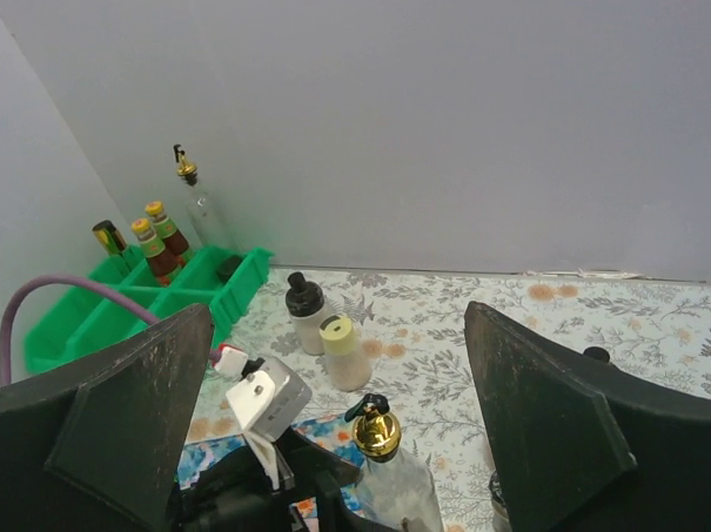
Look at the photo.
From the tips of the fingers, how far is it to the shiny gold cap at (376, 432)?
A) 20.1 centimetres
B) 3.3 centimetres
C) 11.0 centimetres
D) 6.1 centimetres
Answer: A
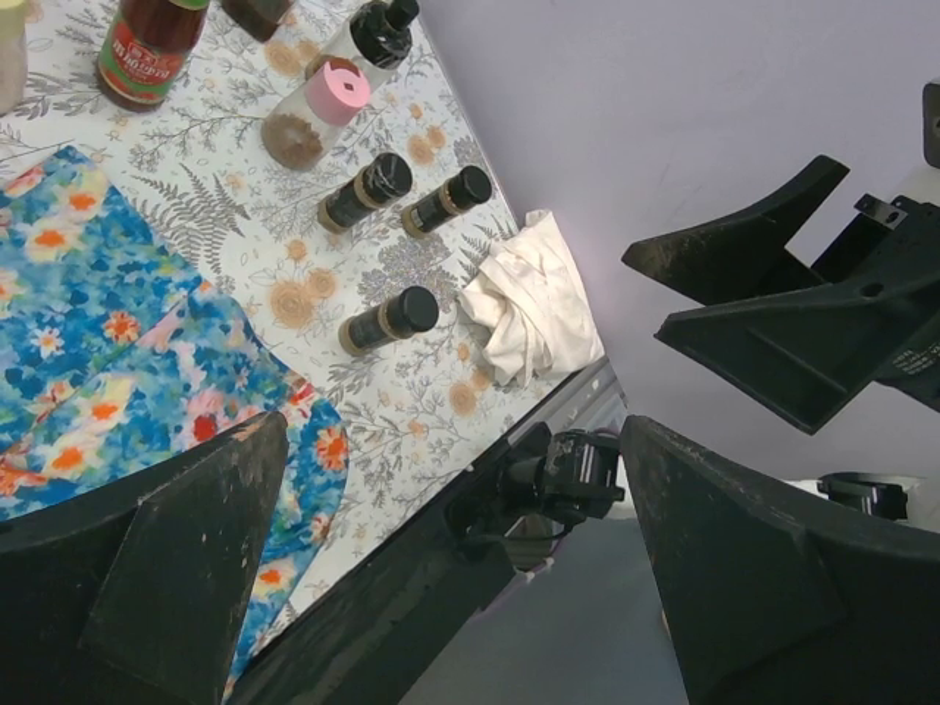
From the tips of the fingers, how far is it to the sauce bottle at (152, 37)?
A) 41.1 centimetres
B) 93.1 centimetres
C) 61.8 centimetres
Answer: A
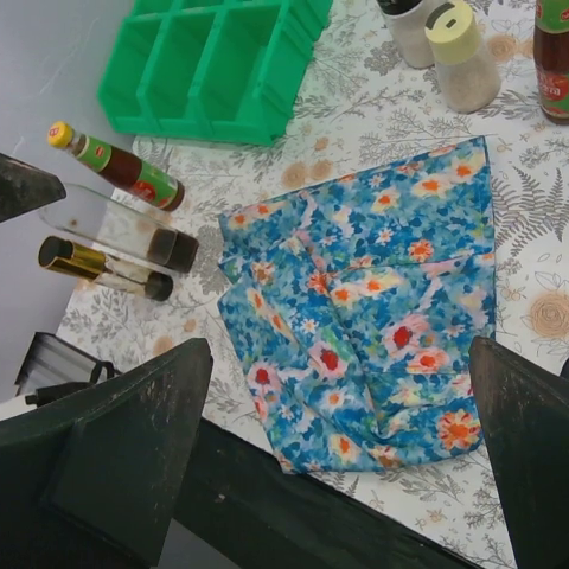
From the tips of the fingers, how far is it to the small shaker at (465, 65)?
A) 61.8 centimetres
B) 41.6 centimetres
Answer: B
